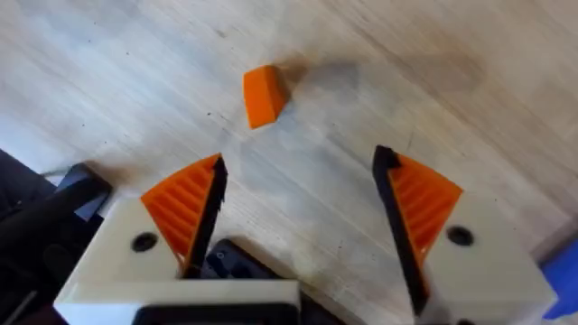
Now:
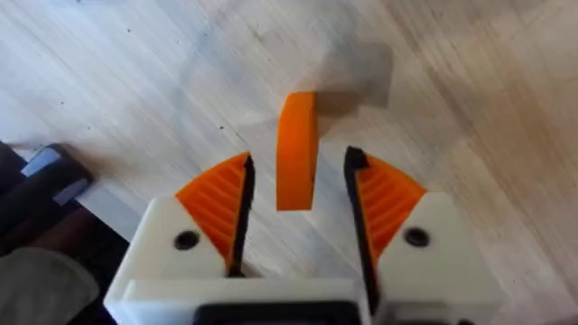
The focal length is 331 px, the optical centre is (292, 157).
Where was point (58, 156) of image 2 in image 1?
[81, 174]
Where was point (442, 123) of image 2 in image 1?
[377, 62]
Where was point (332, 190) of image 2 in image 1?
[310, 145]
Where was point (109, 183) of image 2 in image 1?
[126, 190]
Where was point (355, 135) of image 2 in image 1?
[314, 91]
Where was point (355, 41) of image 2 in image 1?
[291, 18]
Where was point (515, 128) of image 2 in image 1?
[435, 51]
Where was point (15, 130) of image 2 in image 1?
[48, 160]
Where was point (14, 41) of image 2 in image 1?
[45, 85]
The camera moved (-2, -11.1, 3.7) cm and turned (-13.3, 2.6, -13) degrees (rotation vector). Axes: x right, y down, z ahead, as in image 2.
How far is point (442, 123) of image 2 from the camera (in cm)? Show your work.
Match in image 1: (377, 62)
Lens distortion: small
Without the rotation = (377, 62) rotated by (13.3, -2.6, 13) degrees = (398, -4)
Shift in y = -4 - 123 = -127 px
Pixels from centre = -4 - 157 = -161 px
Depth = (focal length · move down - pixels from centre · move ahead) / shift = (331 · (-11.1) - (-161) · 3.7) / (-127) = (-3674.1 - (-595.7)) / (-127) = -3078.4 / (-127) = 24.2 cm
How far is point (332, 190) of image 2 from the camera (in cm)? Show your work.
Match in image 1: (310, 145)
Lens distortion: small
Without the rotation = (310, 145) rotated by (13.3, -2.6, 13) degrees = (307, 70)
Shift in y = 70 - 190 = -120 px
Pixels from centre = 70 - 157 = -87 px
Depth = (focal length · move down - pixels from centre · move ahead) / shift = (331 · (-11.1) - (-87) · 3.7) / (-120) = (-3674.1 - (-321.9)) / (-120) = -3352.2 / (-120) = 27.9 cm
